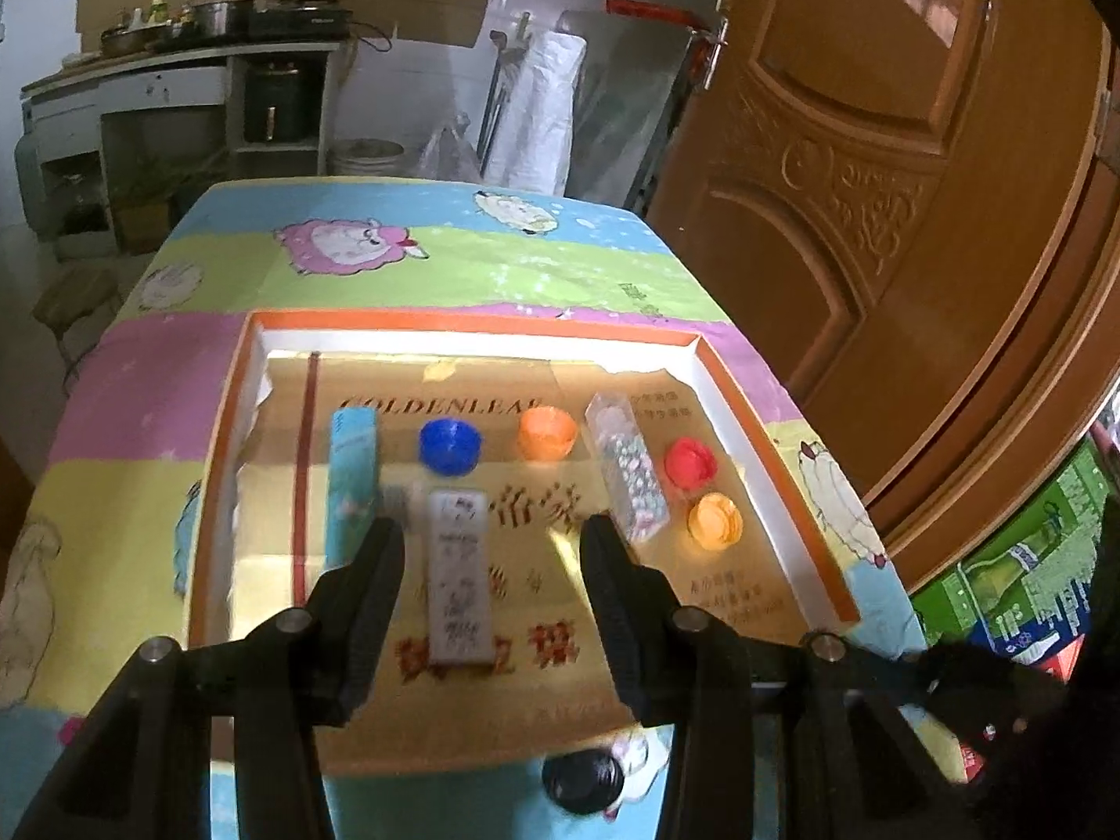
If a curtain were drawn across the photo starting from the left edge, would the tray at x=775, y=489 be hidden before the centre is?
no
A bar sliding in from the right side of the image would reach which one last, the red cap at x=689, y=463 or the blue cap at x=451, y=445?
the blue cap
